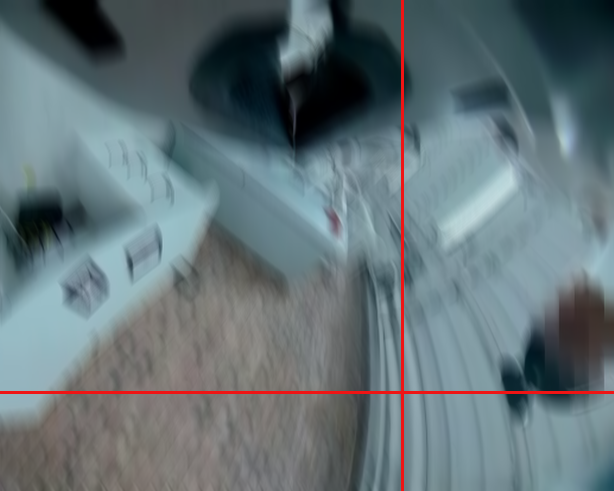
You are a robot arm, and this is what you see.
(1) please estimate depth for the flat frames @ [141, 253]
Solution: 0.47 meters
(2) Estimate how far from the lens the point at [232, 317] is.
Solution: 1.04 meters
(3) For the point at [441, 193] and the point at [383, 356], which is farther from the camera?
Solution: the point at [441, 193]
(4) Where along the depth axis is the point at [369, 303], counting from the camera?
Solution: 2.31 meters
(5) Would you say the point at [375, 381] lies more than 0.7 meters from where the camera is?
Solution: yes
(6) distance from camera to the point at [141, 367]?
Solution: 0.54 meters
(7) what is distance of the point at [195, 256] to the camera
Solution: 1.11 meters
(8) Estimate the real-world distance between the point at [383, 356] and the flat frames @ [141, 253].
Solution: 1.88 meters
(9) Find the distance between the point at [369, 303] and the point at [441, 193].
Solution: 2.55 meters
